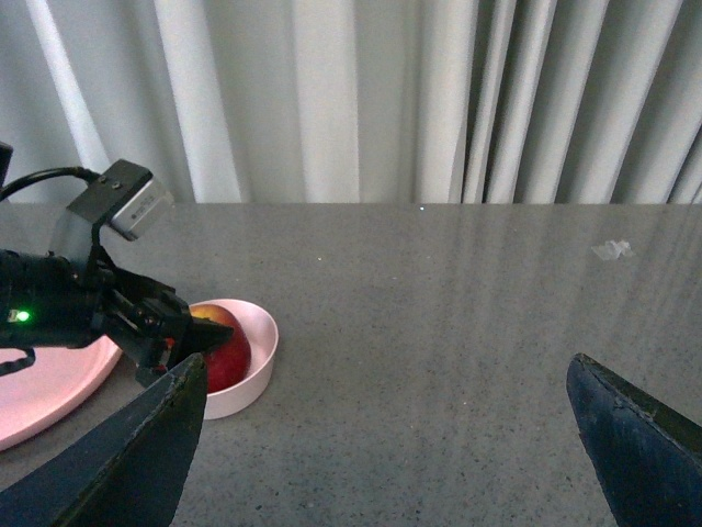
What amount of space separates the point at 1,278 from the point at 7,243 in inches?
19.11

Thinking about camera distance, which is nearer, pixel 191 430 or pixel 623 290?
pixel 191 430

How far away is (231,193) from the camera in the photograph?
0.731 m

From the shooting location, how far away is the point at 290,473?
32.3 cm

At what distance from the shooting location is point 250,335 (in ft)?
1.402

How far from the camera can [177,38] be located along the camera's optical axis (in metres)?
0.587

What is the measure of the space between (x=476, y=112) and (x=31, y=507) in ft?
2.155

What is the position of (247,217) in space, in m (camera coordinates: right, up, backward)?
(-0.163, 0.080, -0.687)

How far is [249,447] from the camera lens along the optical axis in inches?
13.46

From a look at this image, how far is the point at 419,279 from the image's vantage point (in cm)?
53.9

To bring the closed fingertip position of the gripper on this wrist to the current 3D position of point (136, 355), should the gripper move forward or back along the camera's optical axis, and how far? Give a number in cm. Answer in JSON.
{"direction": "forward", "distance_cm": 21.0}

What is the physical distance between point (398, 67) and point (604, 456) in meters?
0.614

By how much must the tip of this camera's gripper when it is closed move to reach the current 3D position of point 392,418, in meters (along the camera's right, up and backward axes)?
(0.026, -0.103, -0.265)

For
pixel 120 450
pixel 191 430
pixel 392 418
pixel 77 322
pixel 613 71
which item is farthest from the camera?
pixel 613 71

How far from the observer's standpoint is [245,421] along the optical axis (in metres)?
0.363

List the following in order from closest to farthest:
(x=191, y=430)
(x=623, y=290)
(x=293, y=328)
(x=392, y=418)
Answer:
(x=191, y=430) < (x=392, y=418) < (x=293, y=328) < (x=623, y=290)

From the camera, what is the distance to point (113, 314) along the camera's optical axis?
298mm

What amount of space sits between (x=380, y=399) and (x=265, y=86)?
1.608ft

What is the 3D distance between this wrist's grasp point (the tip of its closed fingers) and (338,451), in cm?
26.7

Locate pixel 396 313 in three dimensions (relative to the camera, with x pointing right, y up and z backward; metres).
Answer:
(0.050, -0.049, -0.482)

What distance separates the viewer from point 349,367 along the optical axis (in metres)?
0.415

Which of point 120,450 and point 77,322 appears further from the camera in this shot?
point 77,322

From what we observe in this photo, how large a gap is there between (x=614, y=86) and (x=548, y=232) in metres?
0.215

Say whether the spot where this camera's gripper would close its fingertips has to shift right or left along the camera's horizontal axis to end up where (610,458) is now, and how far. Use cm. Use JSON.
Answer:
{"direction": "right", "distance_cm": 4.4}

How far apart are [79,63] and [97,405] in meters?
0.491

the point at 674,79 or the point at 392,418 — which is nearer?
the point at 392,418

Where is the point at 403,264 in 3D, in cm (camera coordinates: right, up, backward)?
(6.7, 0.6, -56.9)
